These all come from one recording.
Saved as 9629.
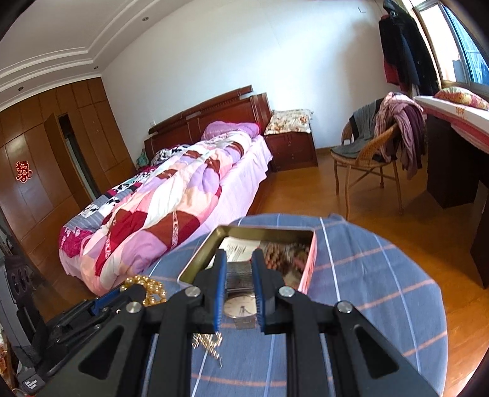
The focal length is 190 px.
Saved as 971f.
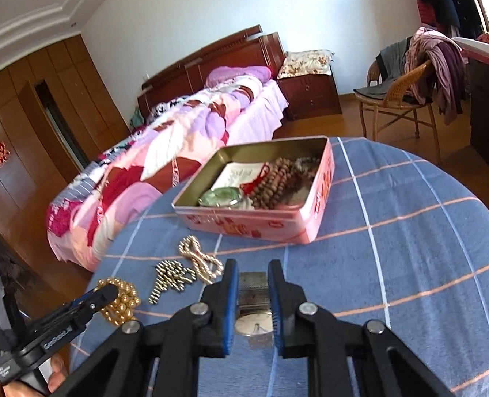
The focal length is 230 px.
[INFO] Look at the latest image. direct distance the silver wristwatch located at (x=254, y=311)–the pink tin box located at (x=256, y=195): 7.8 inches
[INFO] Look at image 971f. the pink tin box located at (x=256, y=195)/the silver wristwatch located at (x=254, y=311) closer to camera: the silver wristwatch
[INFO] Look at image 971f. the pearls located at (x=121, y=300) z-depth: 8.1 inches
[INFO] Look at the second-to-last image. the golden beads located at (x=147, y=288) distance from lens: 6.5 inches
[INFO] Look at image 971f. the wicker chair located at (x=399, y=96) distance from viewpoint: 30.8 inches
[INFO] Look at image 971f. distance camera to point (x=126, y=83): 108.5 inches
